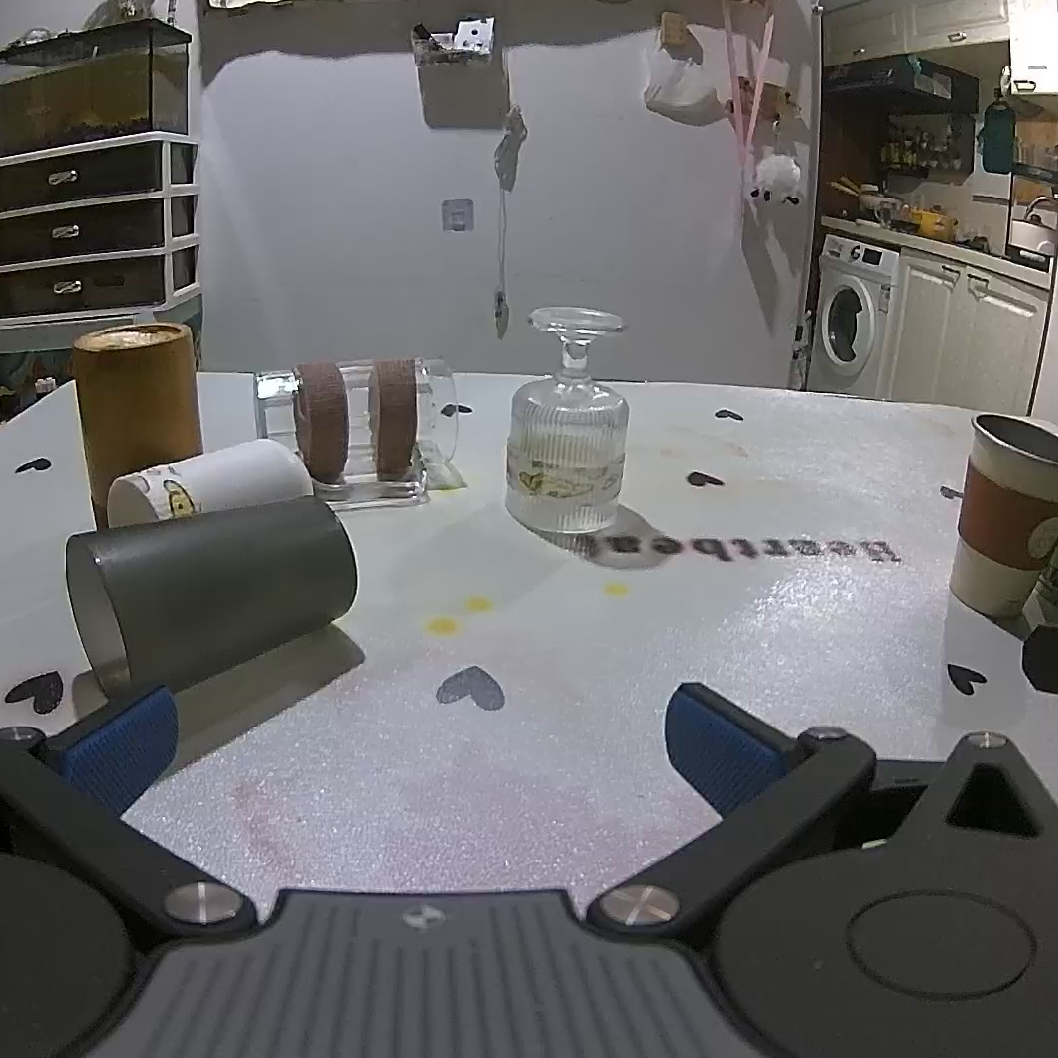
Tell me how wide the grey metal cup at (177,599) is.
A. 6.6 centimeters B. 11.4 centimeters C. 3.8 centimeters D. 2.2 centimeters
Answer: A
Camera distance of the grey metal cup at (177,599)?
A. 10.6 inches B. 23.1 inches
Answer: A
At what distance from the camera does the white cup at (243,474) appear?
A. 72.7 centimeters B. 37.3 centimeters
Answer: B
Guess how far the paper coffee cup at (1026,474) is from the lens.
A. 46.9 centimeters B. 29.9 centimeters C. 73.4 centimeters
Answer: B
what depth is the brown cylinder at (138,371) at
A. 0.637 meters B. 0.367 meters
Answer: B
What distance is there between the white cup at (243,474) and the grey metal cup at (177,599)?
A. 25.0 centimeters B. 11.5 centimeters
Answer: B
